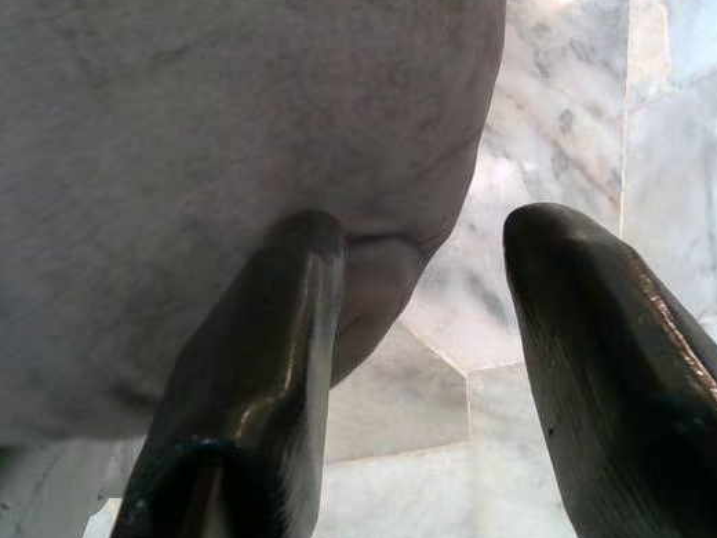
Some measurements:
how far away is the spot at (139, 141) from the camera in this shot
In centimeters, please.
About 9.0 cm from the camera.
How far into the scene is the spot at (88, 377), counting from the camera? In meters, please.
Maybe 0.100 m.
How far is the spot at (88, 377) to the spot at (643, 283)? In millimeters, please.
I get 91 mm.
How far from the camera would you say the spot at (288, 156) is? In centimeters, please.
Its depth is about 10.1 cm.
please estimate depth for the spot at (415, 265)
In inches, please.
Its depth is about 5.3 in.
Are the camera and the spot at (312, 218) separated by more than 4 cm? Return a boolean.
True
